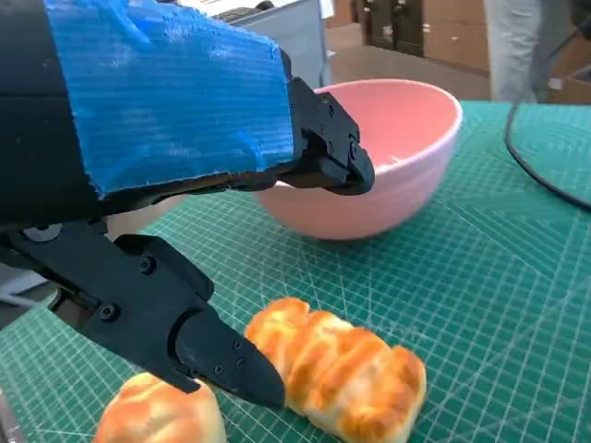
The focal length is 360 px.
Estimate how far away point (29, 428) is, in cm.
25.9
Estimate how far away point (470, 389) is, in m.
0.210
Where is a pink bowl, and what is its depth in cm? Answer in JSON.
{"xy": [409, 120], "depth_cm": 34.5}
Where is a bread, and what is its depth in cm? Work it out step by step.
Location: (149, 411)
Opposite edges: (106, 407), (218, 407)
Size in the image = 218 - 106 = 112 px
Actual size ≈ 6.5 cm
Depth = focal length * actual size / size in the image = 360 * 6.5 / 112 = 20.9 cm
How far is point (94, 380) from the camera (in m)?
0.278
